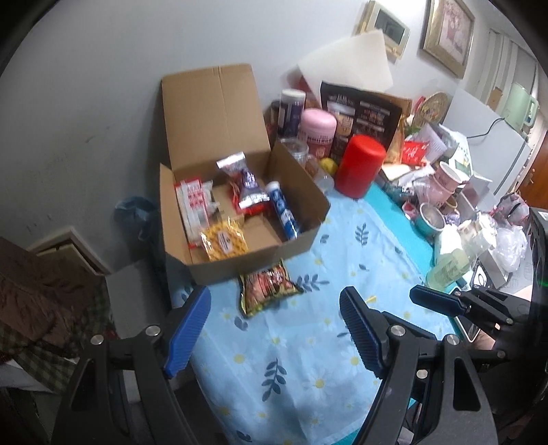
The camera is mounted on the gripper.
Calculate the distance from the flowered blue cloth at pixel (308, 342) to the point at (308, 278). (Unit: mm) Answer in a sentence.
Measured in 3D, the distance from the flowered blue cloth at pixel (308, 342) to the point at (308, 278) is 120 millimeters.
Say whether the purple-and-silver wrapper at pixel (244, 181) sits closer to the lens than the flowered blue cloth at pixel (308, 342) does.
no
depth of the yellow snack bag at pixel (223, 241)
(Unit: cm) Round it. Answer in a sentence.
Relative to the camera, the yellow snack bag at pixel (223, 241) sits at a depth of 37 centimeters.
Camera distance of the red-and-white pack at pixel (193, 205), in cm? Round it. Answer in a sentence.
The depth of the red-and-white pack at pixel (193, 205) is 38 centimeters.
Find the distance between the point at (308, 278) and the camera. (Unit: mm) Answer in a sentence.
The estimated depth of the point at (308, 278) from the camera is 378 millimeters.
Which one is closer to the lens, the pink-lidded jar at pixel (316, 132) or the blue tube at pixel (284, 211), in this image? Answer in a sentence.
Weighing the pink-lidded jar at pixel (316, 132) against the blue tube at pixel (284, 211) for camera distance, the nearer is the blue tube.
